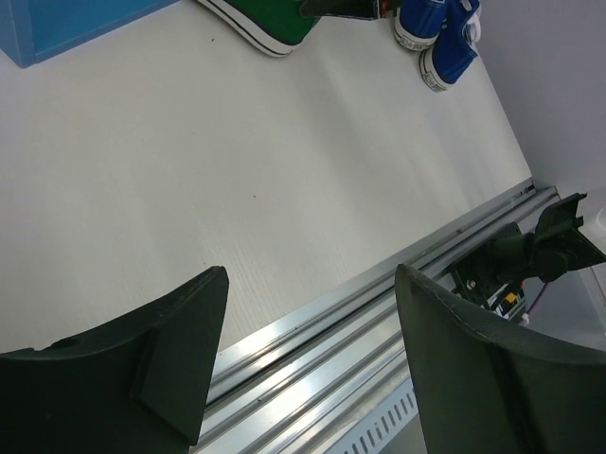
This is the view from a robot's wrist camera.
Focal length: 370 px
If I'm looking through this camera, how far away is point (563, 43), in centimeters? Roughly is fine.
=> Roughly 65 cm
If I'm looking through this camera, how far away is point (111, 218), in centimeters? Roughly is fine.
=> Roughly 29 cm
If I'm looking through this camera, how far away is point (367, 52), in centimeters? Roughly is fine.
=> Roughly 52 cm
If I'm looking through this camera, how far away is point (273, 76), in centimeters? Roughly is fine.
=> Roughly 42 cm
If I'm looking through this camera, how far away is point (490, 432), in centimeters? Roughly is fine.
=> Roughly 7 cm
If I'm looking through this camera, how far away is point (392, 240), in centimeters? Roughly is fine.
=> Roughly 46 cm
